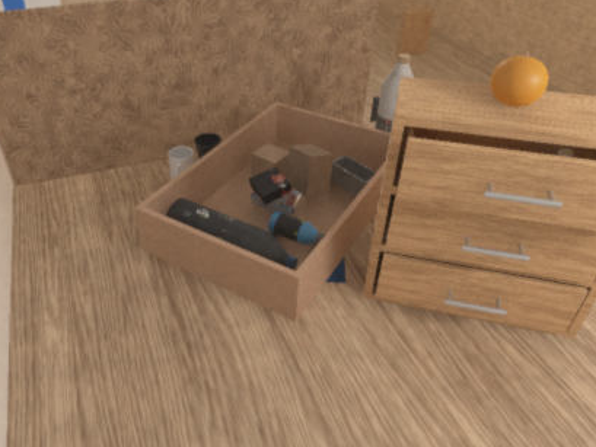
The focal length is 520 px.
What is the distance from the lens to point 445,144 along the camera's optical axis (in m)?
0.808

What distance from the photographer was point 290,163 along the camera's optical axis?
130.7cm

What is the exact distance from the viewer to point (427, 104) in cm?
87.3

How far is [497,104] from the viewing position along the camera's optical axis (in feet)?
2.893

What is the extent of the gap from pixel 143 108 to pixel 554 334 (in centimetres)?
119.7

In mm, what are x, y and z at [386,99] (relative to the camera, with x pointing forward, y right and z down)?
(1356, 224, -316)

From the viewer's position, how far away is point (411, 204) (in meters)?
0.920

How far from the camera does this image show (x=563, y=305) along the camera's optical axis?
3.242ft

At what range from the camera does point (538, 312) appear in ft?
3.315

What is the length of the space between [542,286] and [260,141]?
81.6cm

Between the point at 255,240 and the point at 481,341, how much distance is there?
1.554 feet

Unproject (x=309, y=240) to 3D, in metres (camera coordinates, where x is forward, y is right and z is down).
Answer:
(1.181, 0.024, 0.039)

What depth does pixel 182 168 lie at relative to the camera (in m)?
1.341

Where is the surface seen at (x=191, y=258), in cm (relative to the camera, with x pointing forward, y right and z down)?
(109.1, -22.5, 7.4)

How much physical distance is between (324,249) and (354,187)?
338 millimetres

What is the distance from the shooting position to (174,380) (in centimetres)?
91.4

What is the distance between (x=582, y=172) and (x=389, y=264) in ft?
1.165
